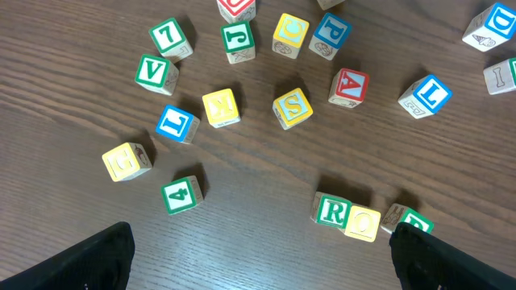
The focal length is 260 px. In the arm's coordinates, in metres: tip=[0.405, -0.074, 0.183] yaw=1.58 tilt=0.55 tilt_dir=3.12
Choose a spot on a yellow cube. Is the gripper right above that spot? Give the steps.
Yellow cube: pixel (127, 163)
Going straight down, the gripper lands at: (255, 192)
Error right in the picture ≈ -0.127 m
Error up in the picture ≈ 0.028 m
Picture right, in the arm's axes = (cos(yaw), sin(yaw)) = (cos(1.58), sin(1.58)) = (-0.009, 1.000)
Picture up, in the arm's axes = (-sin(yaw), cos(yaw)) = (-1.000, -0.009)
Move = error right * picture right + error up * picture up = -0.127 * (-0.009, 1.000) + 0.028 * (-1.000, -0.009) = (-0.027, -0.127) m
Goal = tip + move = (0.405, -0.074) + (-0.027, -0.127) = (0.378, -0.201) m
Length of the move = sqrt((-0.027)^2 + (-0.127)^2) = 0.130 m
Lined up (within 0.02 m)? 0.130 >= 0.02, so no
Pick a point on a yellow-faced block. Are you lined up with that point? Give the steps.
Yellow-faced block: pixel (364, 217)
Going straight down, the gripper lands at: (255, 192)
Error right in the picture ≈ 0.105 m
Error up in the picture ≈ -0.020 m
Picture right, in the arm's axes = (cos(yaw), sin(yaw)) = (cos(1.58), sin(1.58)) = (-0.009, 1.000)
Picture up, in the arm's axes = (-sin(yaw), cos(yaw)) = (-1.000, -0.009)
Move = error right * picture right + error up * picture up = 0.105 * (-0.009, 1.000) + (-0.020) * (-1.000, -0.009) = (0.019, 0.105) m
Goal = tip + move = (0.405, -0.074) + (0.019, 0.105) = (0.424, 0.031) m
Length of the move = sqrt(0.019^2 + 0.105^2) = 0.107 m
Lined up (within 0.02 m)? 0.107 >= 0.02, so no
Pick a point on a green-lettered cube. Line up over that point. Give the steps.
Green-lettered cube: pixel (181, 192)
Going straight down, the gripper lands at: (255, 192)
Error right in the picture ≈ -0.072 m
Error up in the picture ≈ 0.001 m
Picture right, in the arm's axes = (cos(yaw), sin(yaw)) = (cos(1.58), sin(1.58)) = (-0.009, 1.000)
Picture up, in the arm's axes = (-sin(yaw), cos(yaw)) = (-1.000, -0.009)
Move = error right * picture right + error up * picture up = -0.072 * (-0.009, 1.000) + 0.001 * (-1.000, -0.009) = (0.000, -0.072) m
Goal = tip + move = (0.405, -0.074) + (0.000, -0.072) = (0.405, -0.146) m
Length of the move = sqrt(0.000^2 + (-0.072)^2) = 0.072 m
Lined up to begin with (within 0.02 m)? 0.072 >= 0.02, so no
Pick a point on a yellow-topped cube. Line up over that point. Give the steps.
Yellow-topped cube: pixel (222, 113)
Going straight down, the gripper lands at: (255, 192)
Error right in the picture ≈ -0.033 m
Error up in the picture ≈ 0.078 m
Picture right, in the arm's axes = (cos(yaw), sin(yaw)) = (cos(1.58), sin(1.58)) = (-0.009, 1.000)
Picture up, in the arm's axes = (-sin(yaw), cos(yaw)) = (-1.000, -0.009)
Move = error right * picture right + error up * picture up = -0.033 * (-0.009, 1.000) + 0.078 * (-1.000, -0.009) = (-0.078, -0.034) m
Goal = tip + move = (0.405, -0.074) + (-0.078, -0.034) = (0.327, -0.108) m
Length of the move = sqrt((-0.078)^2 + (-0.034)^2) = 0.085 m
Lined up to begin with (within 0.02 m)? 0.085 >= 0.02, so no
